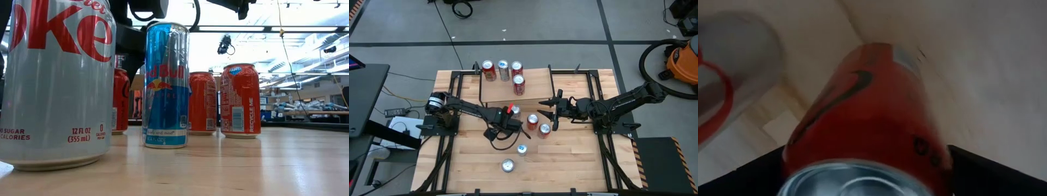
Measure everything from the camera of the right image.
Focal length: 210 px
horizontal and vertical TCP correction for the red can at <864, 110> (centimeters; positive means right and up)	(-0.6, +3.0)
